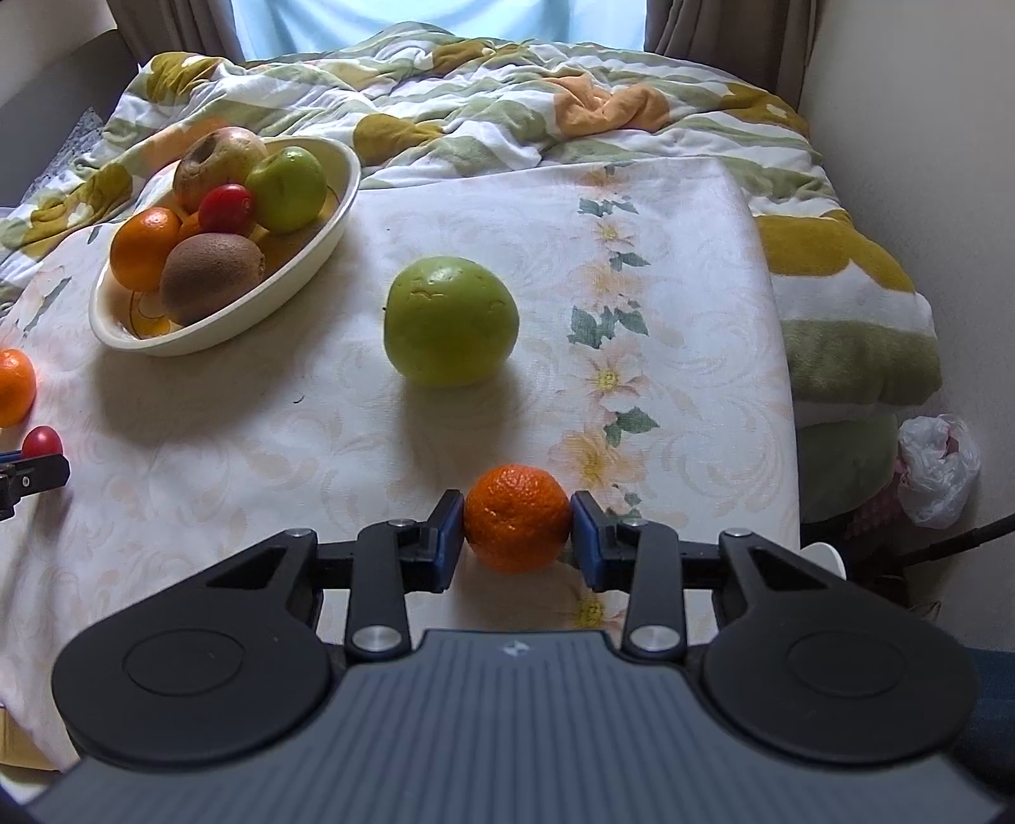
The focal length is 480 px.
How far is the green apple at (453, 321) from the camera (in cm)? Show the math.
Actual size ≈ 5.2 cm
Edge pixels: (384, 321), (518, 321)
Apparent size = 518 - 384 = 134 px
Distance = focal length × actual size / apparent size = 480 × 5.2 / 134 = 18.6 cm
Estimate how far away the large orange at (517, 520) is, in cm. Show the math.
Actual size ≈ 3.1 cm
Edge pixels: (517, 464), (517, 572)
Apparent size = 572 - 464 = 108 px
Distance = focal length × actual size / apparent size = 480 × 3.1 / 108 = 13.8 cm
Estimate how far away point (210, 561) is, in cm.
16.0
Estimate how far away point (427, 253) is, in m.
0.25
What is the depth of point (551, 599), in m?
0.15
